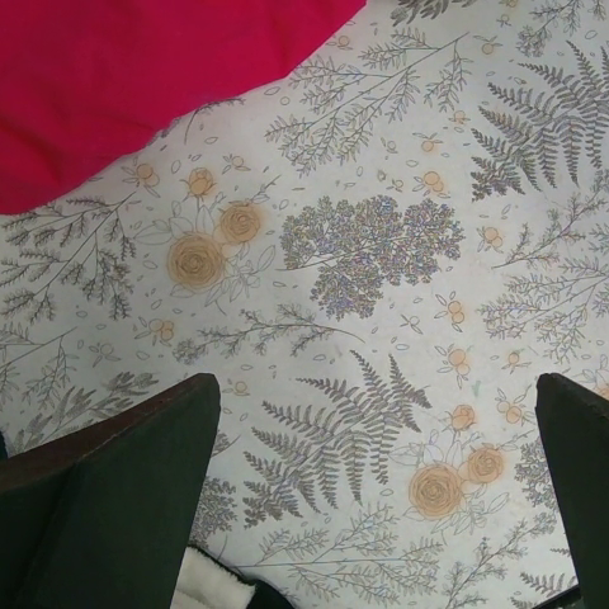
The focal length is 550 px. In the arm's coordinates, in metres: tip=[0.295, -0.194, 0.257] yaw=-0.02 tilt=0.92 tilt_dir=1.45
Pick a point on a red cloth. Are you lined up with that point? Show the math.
Red cloth: pixel (51, 81)
Spot straight below the gripper: (340, 348)
Offset right in the picture: about -0.179 m
Offset up in the picture: about 0.165 m
Picture right, in the arm's axes = (cos(yaw), sin(yaw)) = (cos(-0.02), sin(-0.02)) = (1.000, -0.020)
Picture up, in the arm's axes = (-sin(yaw), cos(yaw)) = (0.020, 1.000)
Move = offset right * picture right + offset up * picture up = -0.179 * (1.000, -0.020) + 0.165 * (0.020, 1.000) = (-0.176, 0.169) m
New position = tip + move = (0.295, -0.194) + (-0.176, 0.169) = (0.119, -0.025) m
Distance to move = sqrt((-0.176)^2 + 0.169^2) = 0.244 m
Lined up (within 0.02 m)? 0.244 >= 0.02, so no
